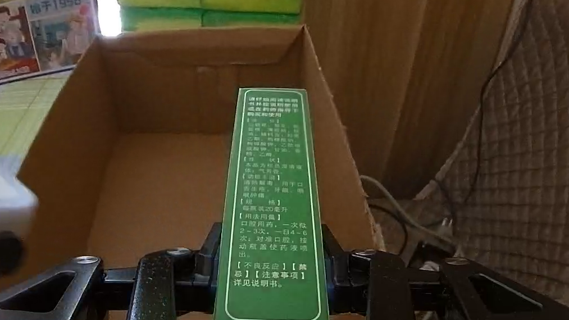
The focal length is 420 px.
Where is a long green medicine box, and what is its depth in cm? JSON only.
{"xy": [272, 280], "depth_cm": 9.9}
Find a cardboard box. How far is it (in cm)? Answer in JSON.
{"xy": [128, 159], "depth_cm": 43.5}
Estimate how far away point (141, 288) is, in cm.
7.8
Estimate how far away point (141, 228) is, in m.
0.367
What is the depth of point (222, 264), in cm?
10.3
